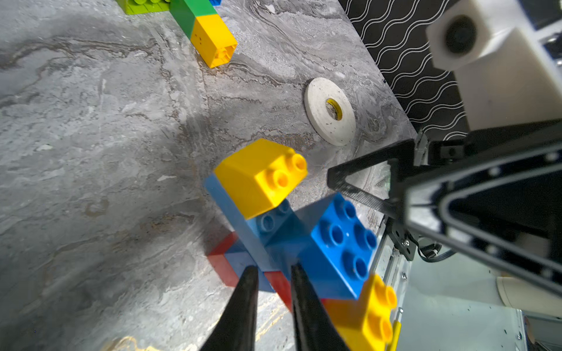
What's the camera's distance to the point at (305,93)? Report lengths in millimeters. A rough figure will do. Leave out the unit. 325
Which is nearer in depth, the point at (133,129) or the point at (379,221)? point at (133,129)
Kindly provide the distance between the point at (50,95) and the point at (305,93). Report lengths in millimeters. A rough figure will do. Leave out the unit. 289
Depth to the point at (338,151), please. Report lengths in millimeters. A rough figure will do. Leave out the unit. 335
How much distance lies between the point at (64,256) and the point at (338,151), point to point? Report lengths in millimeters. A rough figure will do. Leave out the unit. 331
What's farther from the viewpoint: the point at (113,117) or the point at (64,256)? point at (113,117)
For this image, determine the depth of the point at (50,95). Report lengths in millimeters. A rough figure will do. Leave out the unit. 152
